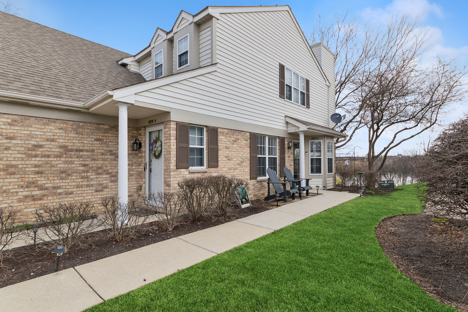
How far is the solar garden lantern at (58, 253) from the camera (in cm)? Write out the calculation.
Edge pixels: (55, 246), (57, 271)
Physical span ≈ 29.4 cm
Apparent span = √((57 − 55)² + (271 − 246)²) = 25 px
Focal length ≈ 230 px
Distance = focal length × physical span ÷ apparent span = 230 × 29.4 ÷ 25 = 270.5 cm
